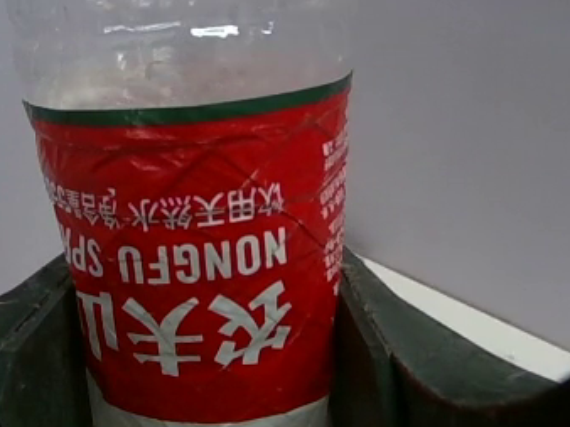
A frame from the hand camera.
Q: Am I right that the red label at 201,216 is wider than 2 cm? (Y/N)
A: Y.
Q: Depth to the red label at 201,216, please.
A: Maybe 0.092 m.
